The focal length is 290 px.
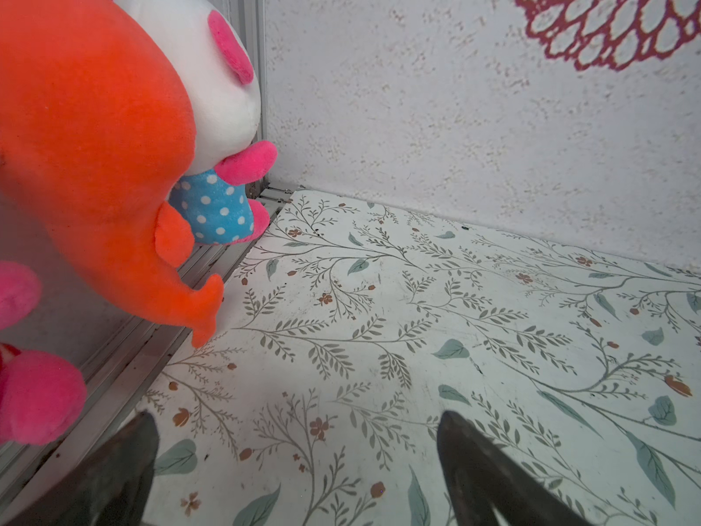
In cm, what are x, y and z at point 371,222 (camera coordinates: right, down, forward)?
(2.3, -4.8, 38.0)

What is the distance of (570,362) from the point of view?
267mm

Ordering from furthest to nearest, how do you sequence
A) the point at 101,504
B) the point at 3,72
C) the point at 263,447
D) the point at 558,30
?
1. the point at 558,30
2. the point at 263,447
3. the point at 3,72
4. the point at 101,504

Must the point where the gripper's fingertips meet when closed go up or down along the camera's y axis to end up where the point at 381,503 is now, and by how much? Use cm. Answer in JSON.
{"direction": "down", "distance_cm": 8.0}

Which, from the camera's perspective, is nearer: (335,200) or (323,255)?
(323,255)

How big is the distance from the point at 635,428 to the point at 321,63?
1.385 ft

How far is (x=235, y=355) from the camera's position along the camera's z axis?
225 mm

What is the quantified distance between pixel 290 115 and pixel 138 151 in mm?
318

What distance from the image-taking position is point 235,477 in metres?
0.169

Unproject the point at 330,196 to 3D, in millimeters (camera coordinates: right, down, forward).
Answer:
(-32, -89, 416)

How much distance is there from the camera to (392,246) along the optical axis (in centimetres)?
34.9

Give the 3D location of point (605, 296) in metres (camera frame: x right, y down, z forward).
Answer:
(0.244, 0.030, 0.331)

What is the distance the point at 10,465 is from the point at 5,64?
212mm

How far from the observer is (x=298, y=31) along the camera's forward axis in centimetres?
34.1

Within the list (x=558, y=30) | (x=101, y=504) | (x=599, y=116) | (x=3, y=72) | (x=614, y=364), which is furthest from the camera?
(x=599, y=116)

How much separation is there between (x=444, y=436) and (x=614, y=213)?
1.390 feet

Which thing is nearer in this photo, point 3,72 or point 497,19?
point 3,72

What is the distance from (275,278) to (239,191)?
92mm

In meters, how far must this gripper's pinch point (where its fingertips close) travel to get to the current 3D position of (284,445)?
0.114

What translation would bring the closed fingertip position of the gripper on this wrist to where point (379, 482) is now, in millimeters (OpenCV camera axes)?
(31, 74, 88)

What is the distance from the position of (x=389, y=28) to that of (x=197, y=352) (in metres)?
0.363

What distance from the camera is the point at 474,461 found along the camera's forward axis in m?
0.082

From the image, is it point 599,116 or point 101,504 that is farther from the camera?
point 599,116

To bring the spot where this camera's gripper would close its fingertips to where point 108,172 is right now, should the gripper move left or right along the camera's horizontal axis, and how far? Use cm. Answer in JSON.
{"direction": "left", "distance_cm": 8.6}

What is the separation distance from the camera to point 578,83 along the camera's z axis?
0.334 metres

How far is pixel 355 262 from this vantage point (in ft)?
1.058

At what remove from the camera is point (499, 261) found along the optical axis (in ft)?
1.149
